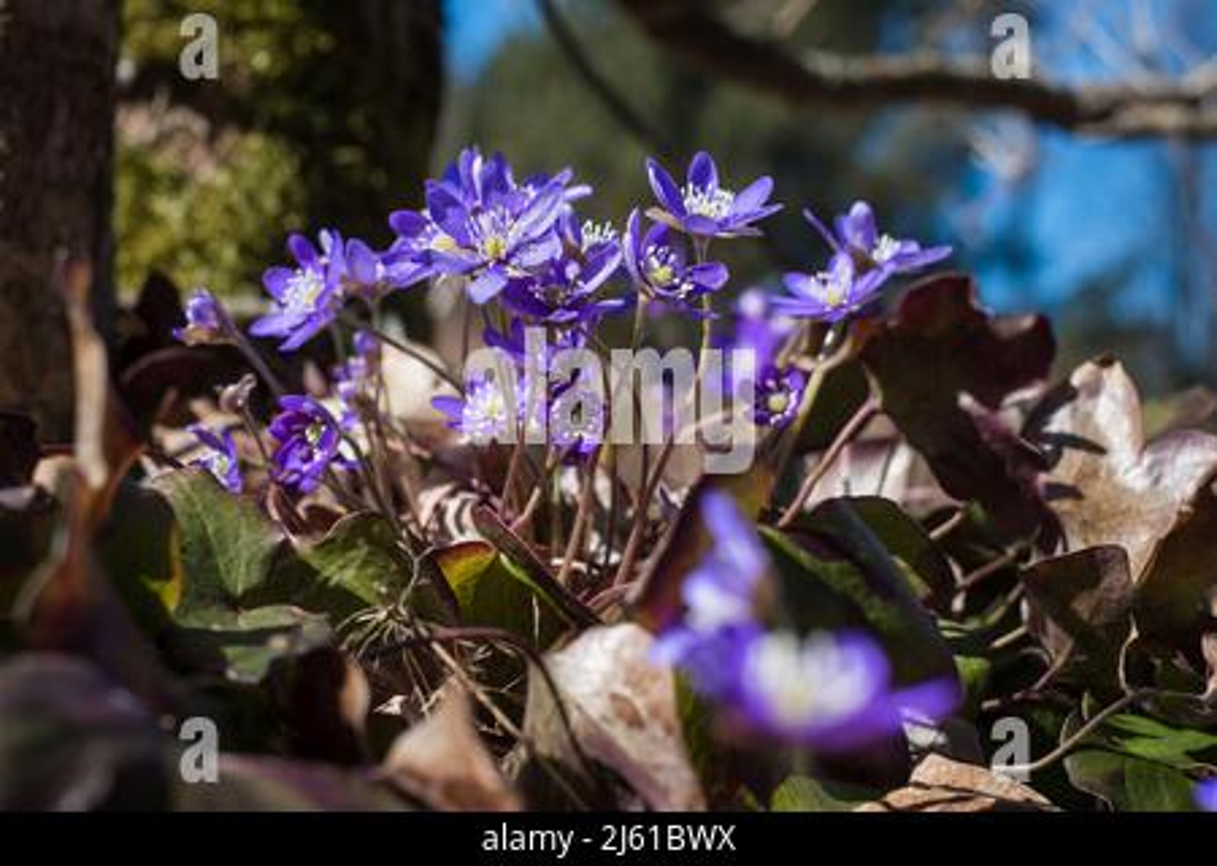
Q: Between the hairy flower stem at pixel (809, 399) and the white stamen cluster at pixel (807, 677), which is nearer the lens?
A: the white stamen cluster
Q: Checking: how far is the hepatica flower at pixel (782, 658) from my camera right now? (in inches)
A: 8.9 inches
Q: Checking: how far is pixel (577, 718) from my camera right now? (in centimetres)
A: 26.6 centimetres
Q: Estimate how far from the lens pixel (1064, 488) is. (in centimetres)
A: 36.2 centimetres
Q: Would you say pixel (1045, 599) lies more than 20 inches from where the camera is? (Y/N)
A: N
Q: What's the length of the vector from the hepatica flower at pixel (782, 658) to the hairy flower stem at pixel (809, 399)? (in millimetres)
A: 89 millimetres
